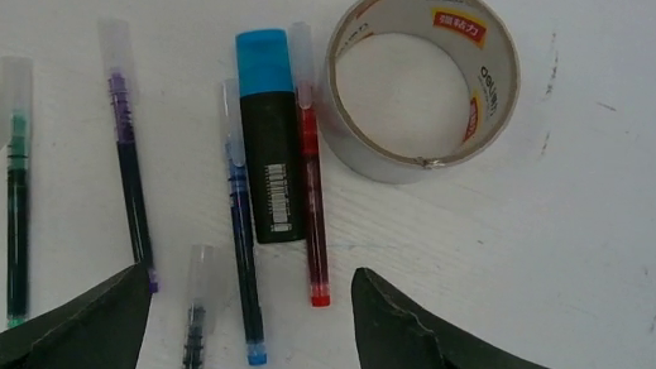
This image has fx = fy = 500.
Find the left/right offset of the blue-capped marker near 268,167 relative to the tips of the gripper. [millimetres]

right by 5mm

How far forward along the approach axis does the grey tape roll near 422,79 sit relative to the gripper's fingertips? [millimetres]

around 140mm

How far is the blue-capped marker near 268,167 from where the picture was taken? [millimetres]

around 240mm

Compared with the jaws, is the grey tape roll near 422,79 on the left or the right?

right

